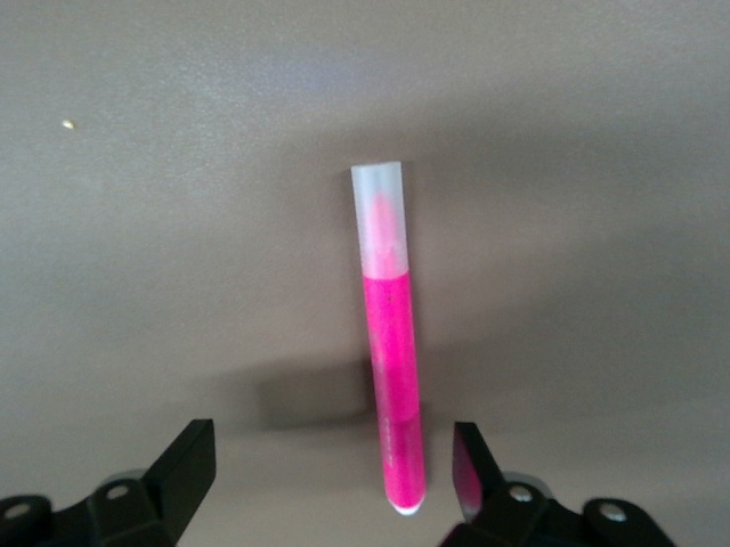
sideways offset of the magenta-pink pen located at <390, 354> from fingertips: Right by 1.8 centimeters
